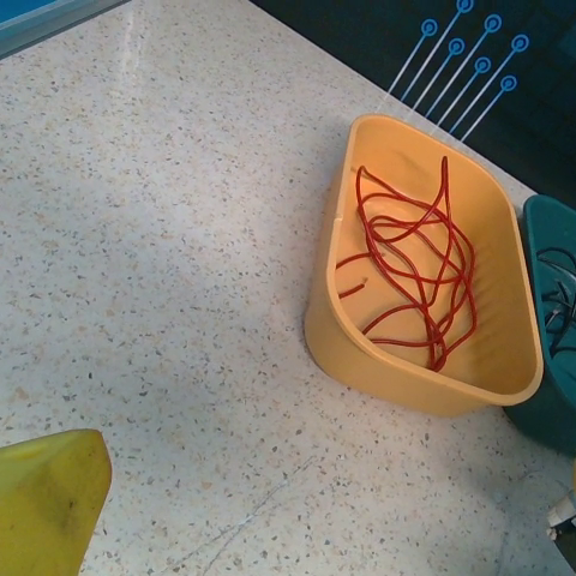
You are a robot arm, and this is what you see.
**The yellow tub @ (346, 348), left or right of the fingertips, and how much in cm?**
Right by 0.3 cm

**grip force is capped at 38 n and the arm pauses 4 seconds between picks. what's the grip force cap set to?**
38 n

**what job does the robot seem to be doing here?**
it looks like it's sorting wires or cables into separate bins.

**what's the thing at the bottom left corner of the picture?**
a yellow gripper finger

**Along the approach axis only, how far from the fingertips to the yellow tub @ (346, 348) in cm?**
About 15.6 cm

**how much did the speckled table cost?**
can't tell what it cost from a photo.

